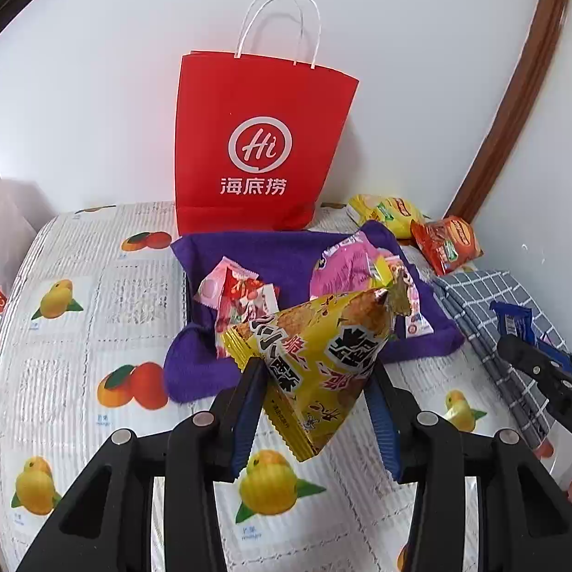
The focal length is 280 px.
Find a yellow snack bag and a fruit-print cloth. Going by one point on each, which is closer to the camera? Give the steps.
Yellow snack bag: at (394, 213), depth ≈ 52.1 cm
Fruit-print cloth: at (371, 508), depth ≈ 20.5 cm
Depths: 20.5 < 52.1
Answer: fruit-print cloth
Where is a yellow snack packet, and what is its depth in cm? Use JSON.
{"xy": [320, 348], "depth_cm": 9.3}
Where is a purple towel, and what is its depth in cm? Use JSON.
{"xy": [284, 258], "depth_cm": 40.7}
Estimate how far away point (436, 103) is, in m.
0.455
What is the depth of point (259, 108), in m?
0.287
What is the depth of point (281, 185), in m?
0.392
